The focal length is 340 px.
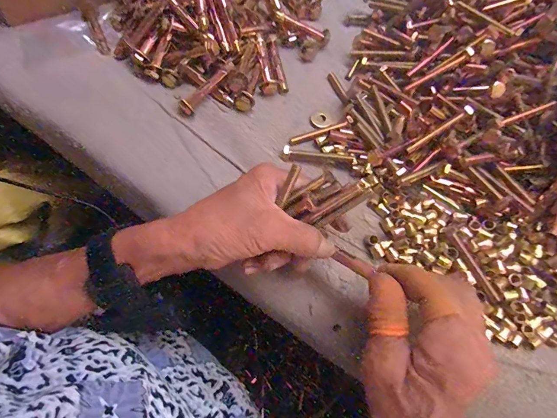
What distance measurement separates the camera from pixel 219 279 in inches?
10.77

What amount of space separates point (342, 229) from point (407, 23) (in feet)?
0.771

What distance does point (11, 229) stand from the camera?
44.5 centimetres

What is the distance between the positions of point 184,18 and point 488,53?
27.8cm

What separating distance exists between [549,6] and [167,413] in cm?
46.5

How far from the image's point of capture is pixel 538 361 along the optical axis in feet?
0.857

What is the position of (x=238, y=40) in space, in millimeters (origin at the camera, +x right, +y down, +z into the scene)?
(-40, -167, 331)

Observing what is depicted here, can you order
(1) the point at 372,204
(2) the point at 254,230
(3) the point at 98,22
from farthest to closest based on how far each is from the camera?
(3) the point at 98,22 → (1) the point at 372,204 → (2) the point at 254,230

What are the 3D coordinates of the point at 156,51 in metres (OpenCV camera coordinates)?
(-0.116, -0.149, 0.315)

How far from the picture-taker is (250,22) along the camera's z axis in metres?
0.350

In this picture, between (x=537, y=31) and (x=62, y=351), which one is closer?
(x=62, y=351)

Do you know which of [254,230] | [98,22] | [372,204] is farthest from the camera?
[98,22]

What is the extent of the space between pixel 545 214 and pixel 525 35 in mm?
167

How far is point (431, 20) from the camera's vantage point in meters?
0.339

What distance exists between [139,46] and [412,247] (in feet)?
1.014

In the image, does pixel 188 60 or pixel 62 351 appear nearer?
pixel 62 351

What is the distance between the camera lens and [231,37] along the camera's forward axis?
0.327 m

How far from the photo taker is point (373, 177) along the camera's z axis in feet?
1.008

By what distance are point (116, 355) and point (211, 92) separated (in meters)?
0.239

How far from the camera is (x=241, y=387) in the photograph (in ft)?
1.068

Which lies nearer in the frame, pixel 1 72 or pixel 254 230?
pixel 254 230

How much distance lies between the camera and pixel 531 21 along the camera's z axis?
314mm

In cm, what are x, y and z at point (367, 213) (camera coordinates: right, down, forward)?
(7.7, 0.4, 29.4)
